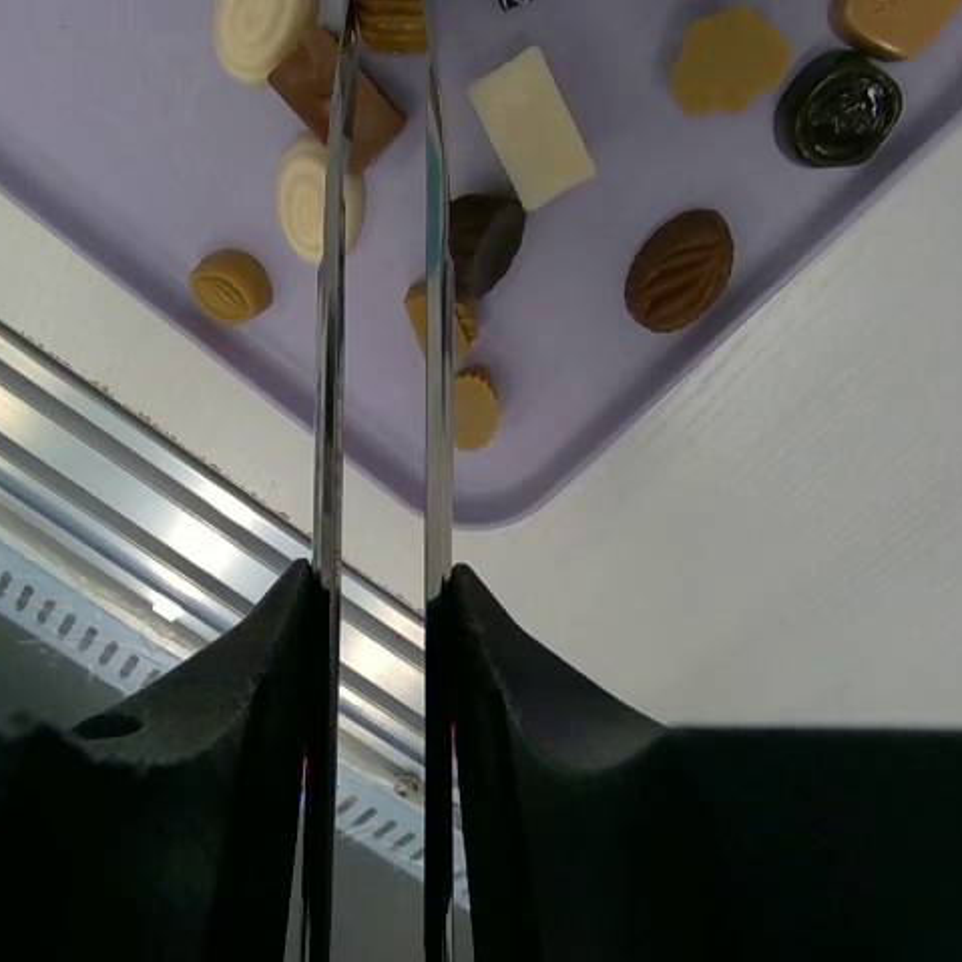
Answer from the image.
If we cropped this photo down to only its left half, would the chocolate seen at x=842, y=107 still be in it? no
To slide the lilac tray seen at x=97, y=107 away from the centre of the photo, which side of it should you push on, right or left? right
